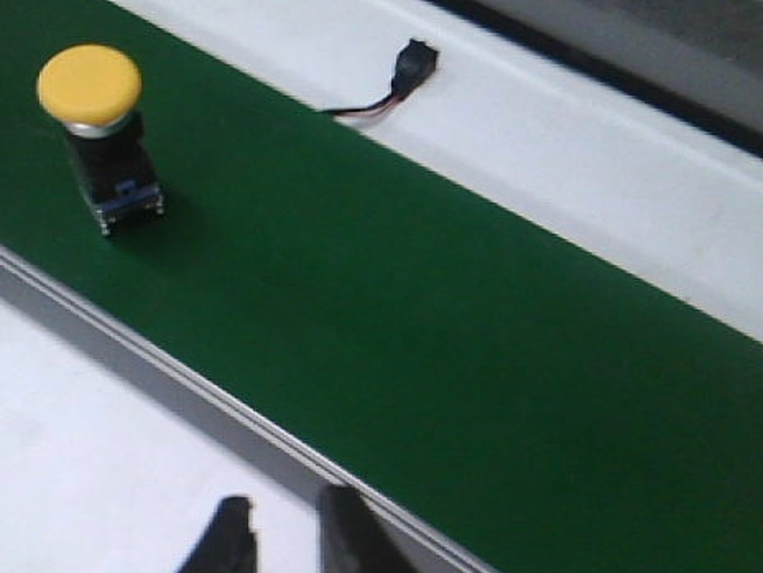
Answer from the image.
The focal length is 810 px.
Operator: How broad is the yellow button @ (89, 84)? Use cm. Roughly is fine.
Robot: 3cm
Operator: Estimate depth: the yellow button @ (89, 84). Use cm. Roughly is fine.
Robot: The depth is 28cm.
